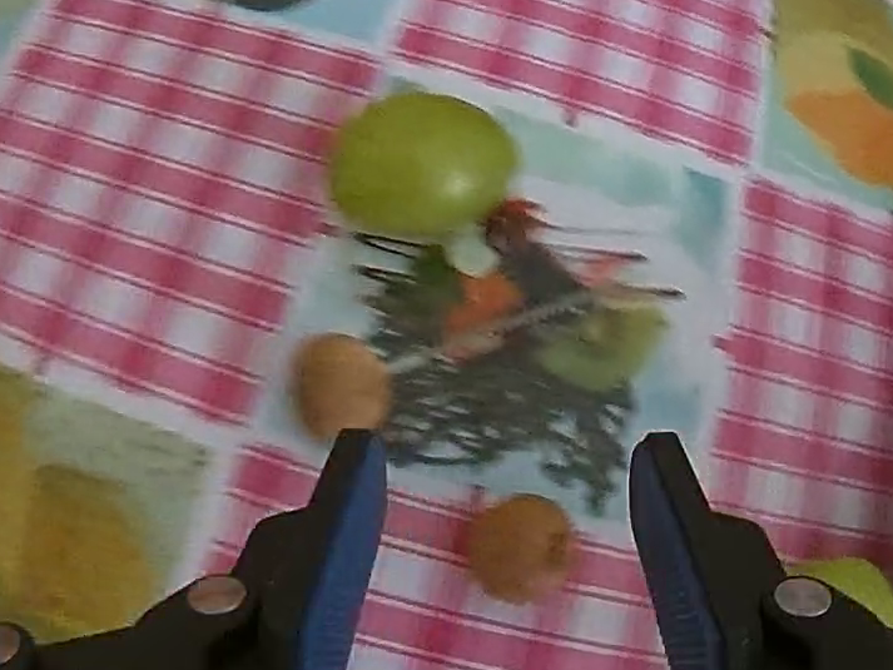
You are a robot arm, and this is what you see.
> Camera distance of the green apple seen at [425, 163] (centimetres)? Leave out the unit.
19.2
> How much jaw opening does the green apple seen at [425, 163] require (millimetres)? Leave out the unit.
49
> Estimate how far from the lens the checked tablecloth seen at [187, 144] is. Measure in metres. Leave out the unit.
0.216
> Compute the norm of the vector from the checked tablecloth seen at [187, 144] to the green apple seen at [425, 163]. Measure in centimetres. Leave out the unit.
7.9
